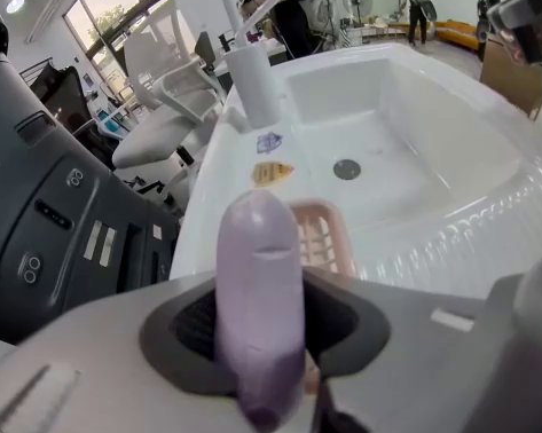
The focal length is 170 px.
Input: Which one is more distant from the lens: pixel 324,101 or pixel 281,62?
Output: Pixel 281,62
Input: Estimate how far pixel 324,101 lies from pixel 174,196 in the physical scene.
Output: 939 millimetres
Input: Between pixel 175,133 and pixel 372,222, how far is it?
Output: 615 millimetres
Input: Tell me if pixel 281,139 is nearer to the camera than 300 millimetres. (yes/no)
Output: Yes
